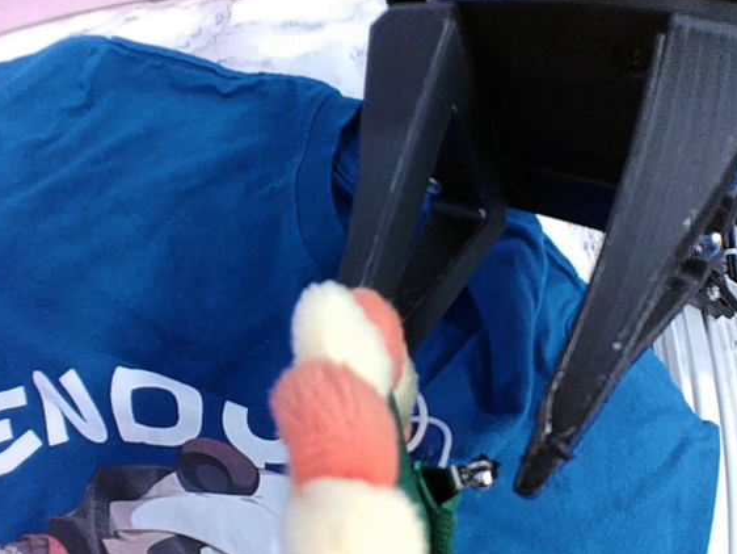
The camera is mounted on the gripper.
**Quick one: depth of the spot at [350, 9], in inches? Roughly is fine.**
13 in

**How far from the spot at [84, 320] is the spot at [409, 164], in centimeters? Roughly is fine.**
13 cm

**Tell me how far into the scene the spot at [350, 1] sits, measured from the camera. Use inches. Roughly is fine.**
14 in

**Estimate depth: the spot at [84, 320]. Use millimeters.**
136 mm

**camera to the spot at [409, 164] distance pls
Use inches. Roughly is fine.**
3 in

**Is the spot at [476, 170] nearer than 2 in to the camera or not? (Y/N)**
N

